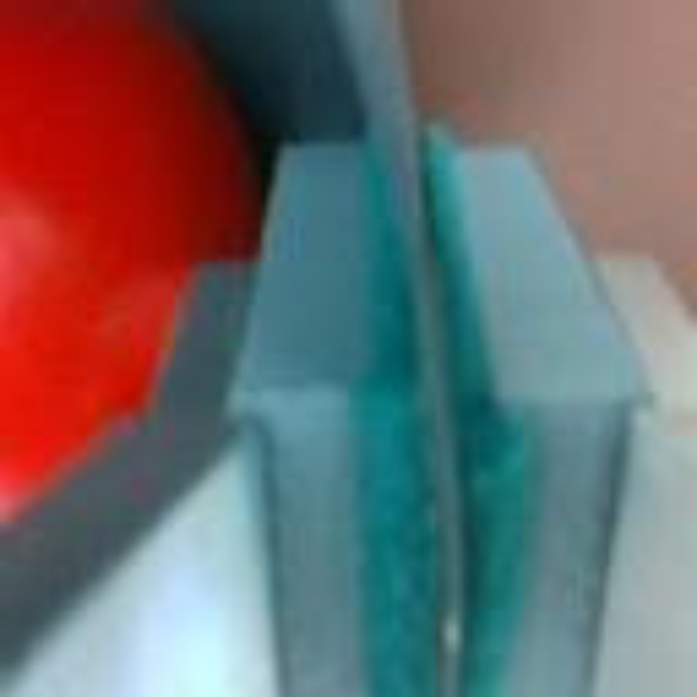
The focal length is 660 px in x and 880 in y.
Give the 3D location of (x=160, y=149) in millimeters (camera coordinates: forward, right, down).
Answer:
(97, -27, -22)

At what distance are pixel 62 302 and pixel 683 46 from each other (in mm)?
109

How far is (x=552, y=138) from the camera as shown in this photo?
0.12 metres

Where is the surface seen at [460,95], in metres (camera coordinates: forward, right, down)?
(0.120, 0.020, -0.035)

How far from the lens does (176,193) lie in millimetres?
98

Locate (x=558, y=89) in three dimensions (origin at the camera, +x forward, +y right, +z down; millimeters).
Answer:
(121, 38, -36)

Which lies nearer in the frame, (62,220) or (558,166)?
(62,220)

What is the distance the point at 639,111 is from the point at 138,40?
3.47 inches

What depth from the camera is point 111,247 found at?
0.305 feet

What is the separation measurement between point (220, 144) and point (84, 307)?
0.03 meters

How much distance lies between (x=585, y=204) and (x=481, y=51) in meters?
0.03

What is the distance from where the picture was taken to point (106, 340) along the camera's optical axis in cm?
9.4

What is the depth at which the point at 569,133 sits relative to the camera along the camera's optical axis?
12.4cm

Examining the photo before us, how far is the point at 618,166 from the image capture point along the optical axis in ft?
0.41

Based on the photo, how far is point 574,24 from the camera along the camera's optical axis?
11.7 cm

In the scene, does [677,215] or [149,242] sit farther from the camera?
[677,215]

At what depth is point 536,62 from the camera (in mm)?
119

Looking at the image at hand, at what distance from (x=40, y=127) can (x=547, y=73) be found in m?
0.08

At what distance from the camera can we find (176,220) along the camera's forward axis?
9.7 cm

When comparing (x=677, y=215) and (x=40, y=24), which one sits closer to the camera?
(x=40, y=24)
